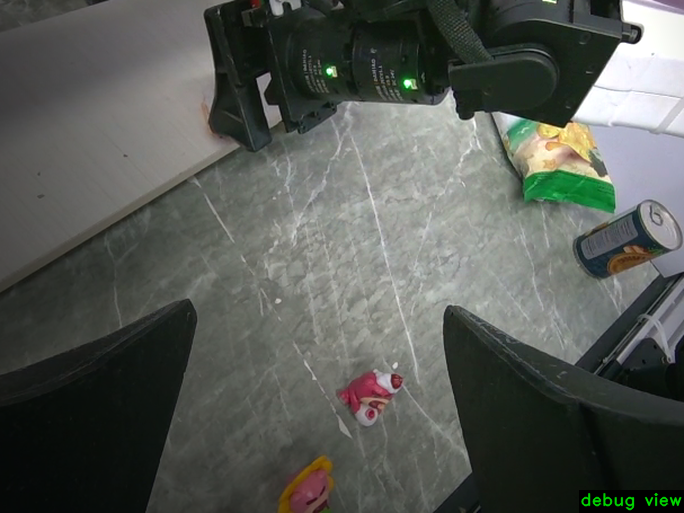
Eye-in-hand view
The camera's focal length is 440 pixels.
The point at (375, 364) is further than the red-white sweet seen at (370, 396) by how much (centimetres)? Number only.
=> 6.5
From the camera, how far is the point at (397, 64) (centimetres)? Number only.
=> 26.3
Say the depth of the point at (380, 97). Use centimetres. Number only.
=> 28.8
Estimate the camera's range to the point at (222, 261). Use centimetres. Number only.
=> 44.5
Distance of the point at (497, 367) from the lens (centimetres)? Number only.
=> 9.8
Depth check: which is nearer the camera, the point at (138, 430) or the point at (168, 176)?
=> point at (138, 430)
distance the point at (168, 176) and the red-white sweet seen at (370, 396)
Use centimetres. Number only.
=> 26.8
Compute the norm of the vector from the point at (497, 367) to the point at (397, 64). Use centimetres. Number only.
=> 21.5
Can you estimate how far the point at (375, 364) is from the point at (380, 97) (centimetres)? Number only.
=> 27.9
